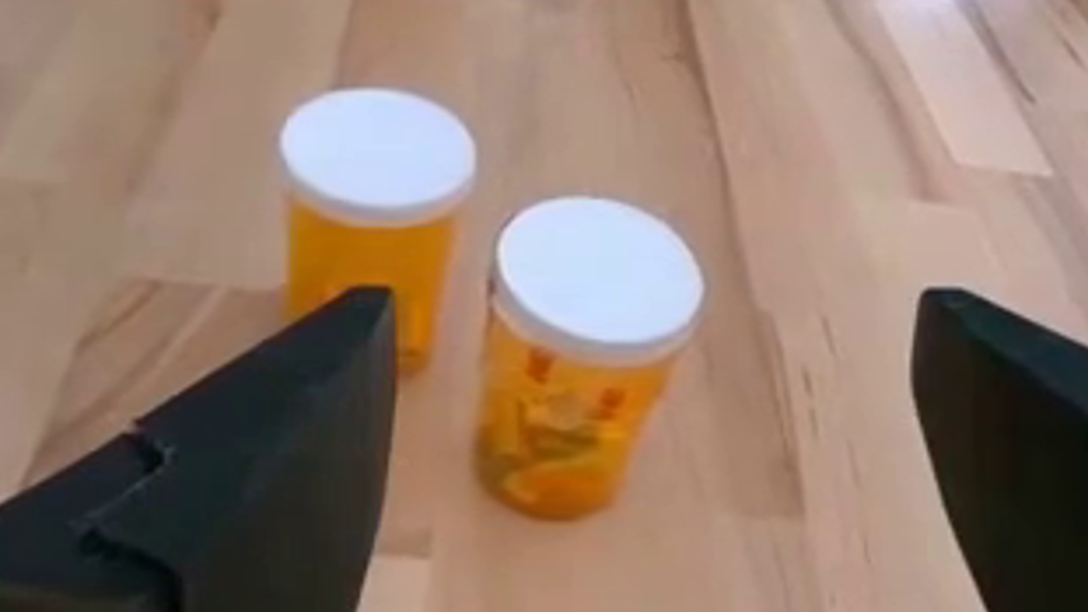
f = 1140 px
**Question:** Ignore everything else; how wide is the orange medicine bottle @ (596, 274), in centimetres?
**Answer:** 4.1 cm.

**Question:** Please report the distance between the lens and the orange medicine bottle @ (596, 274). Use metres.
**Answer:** 0.242 m.

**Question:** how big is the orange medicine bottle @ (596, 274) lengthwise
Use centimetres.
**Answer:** 7.6 cm.

